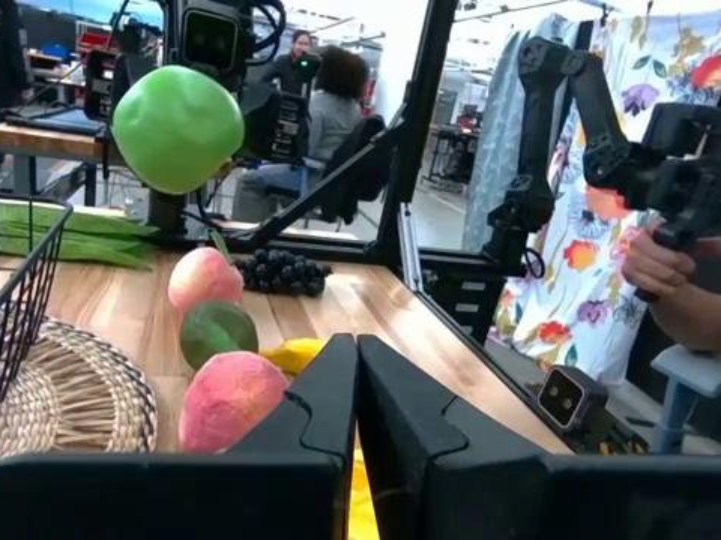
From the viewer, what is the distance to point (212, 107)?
387mm

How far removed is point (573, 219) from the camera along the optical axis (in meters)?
2.369

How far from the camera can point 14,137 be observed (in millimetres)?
1437

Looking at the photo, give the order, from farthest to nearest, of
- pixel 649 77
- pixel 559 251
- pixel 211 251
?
pixel 559 251 > pixel 649 77 > pixel 211 251

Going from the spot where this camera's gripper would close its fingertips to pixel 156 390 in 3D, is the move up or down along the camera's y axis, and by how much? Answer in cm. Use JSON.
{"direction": "down", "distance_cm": 8.2}

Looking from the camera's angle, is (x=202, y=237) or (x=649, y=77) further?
(x=649, y=77)

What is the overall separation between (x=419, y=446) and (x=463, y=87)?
538.6cm

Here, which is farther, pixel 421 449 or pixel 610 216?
pixel 610 216

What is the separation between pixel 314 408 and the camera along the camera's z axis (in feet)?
0.228

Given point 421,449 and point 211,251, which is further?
point 211,251

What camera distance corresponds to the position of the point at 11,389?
1.148 feet

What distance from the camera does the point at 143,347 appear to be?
1.479ft

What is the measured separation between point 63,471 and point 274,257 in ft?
2.148

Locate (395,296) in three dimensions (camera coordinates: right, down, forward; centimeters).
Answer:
(5.0, 3.9, 72.7)

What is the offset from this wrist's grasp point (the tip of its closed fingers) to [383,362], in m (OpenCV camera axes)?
(0.004, -0.003, -0.021)

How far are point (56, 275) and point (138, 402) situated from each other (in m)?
0.287

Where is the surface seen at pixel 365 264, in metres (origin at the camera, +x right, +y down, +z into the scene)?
(0.007, -0.009, 0.841)

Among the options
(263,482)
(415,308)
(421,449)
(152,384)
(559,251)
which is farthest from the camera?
(559,251)

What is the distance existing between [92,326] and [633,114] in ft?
7.766

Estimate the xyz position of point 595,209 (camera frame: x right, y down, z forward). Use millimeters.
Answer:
(1048, -273, 2274)

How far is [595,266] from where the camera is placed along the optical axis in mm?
2259

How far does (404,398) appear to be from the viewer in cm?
7.4

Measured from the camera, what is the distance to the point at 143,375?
1.318 feet

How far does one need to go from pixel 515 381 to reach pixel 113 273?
0.500m

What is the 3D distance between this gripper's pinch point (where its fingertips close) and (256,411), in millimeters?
228

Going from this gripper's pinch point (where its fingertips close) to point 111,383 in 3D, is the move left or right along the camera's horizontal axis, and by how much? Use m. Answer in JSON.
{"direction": "left", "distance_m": 0.206}

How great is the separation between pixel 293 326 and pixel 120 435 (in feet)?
0.841
